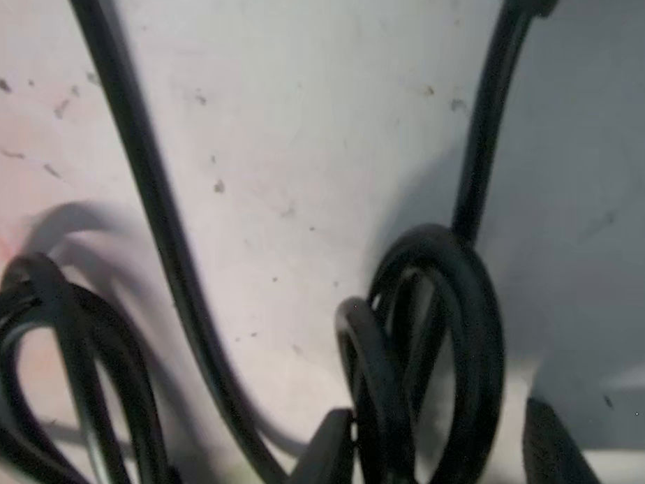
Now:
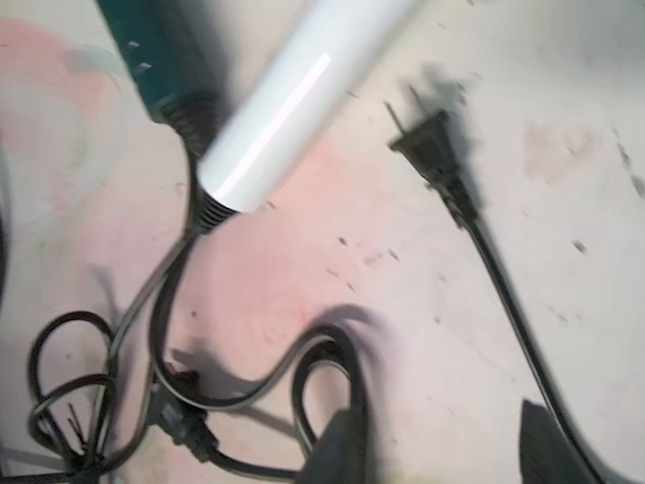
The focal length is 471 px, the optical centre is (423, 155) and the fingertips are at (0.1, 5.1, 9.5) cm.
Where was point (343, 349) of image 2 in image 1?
[48, 296]
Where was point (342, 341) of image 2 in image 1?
[49, 281]
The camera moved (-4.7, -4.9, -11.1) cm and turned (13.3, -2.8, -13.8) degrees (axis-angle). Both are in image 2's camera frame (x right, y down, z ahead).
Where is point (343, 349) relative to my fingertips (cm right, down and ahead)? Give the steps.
In image 1: (48, 296)
Lens distortion: small
With the camera's turn undone = (48, 296) rotated by (-13.3, 2.8, 13.8) degrees = (21, 317)
Shift in x = 21 - 343 = -322 px
Pixels from centre = 21 - 423 = -402 px
Depth = (focal length * move right - pixels from centre * move ahead) / shift = (471 * (-4.7) - (-402) * (-11.1)) / (-322) = (-2213.7 - 4462.2) / (-322) = -6675.9 / (-322) = 20.7 cm
Right of the camera ≈ -3.5 cm
Down from the camera ≈ 8.0 cm
From the fingertips = (right, down, depth) - fingertips = (-3.5, 8.0, 20.7) - (0.1, 5.1, 9.5) = (-3.6, 2.9, 11.2) cm
Between the fingers? no
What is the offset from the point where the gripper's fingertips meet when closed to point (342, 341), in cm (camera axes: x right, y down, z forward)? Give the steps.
In image 1: (49, 281)
Lens distortion: small
With the camera's turn undone = (49, 281) rotated by (-13.3, 2.8, 13.8) degrees = (29, 302)
Shift in x = 29 - 342 = -313 px
Pixels from centre = 29 - 423 = -394 px
Depth = (focal length * move right - pixels from centre * move ahead) / shift = (471 * (-4.7) - (-394) * (-11.1)) / (-313) = (-2213.7 - 4373.4) / (-313) = -6587.1 / (-313) = 21.0 cm
Right of the camera ≈ -3.6 cm
Down from the camera ≈ 7.7 cm
From the fingertips = (right, down, depth) - fingertips = (-3.6, 7.7, 21.0) - (0.1, 5.1, 9.5) = (-3.7, 2.6, 11.5) cm
Between the fingers? no
